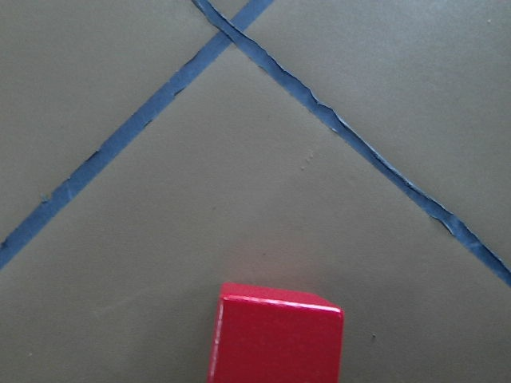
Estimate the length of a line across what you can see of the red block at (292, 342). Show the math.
True span ~ 4.9 cm
Endpoints: (214, 332), (340, 348)
Apparent span = sqrt((340 - 214)**2 + (348 - 332)**2) = 127 px
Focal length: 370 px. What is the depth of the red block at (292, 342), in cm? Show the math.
Depth = focal length * true span / apparent span = 370 * 4.9 / 127 = 14.3 cm
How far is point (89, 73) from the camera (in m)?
0.20
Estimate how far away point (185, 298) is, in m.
0.19
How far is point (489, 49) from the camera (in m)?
0.22
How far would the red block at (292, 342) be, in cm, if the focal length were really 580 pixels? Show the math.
Depth = focal length * true span / apparent span = 580 * 4.9 / 127 = 22.4 cm
